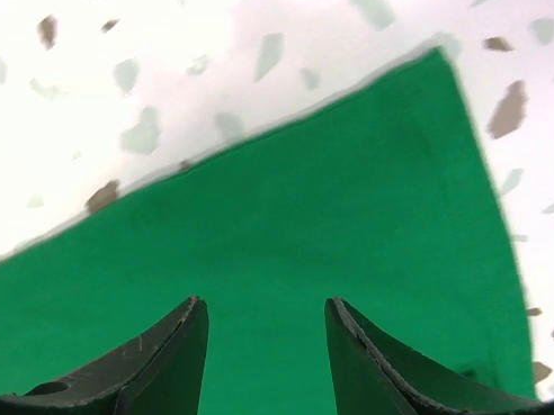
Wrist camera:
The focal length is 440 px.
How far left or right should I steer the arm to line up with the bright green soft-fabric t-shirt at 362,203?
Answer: 4.2 centimeters to the right
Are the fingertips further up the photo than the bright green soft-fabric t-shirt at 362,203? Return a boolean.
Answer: false
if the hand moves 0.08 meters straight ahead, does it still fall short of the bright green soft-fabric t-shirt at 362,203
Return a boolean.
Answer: false
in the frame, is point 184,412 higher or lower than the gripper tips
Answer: lower
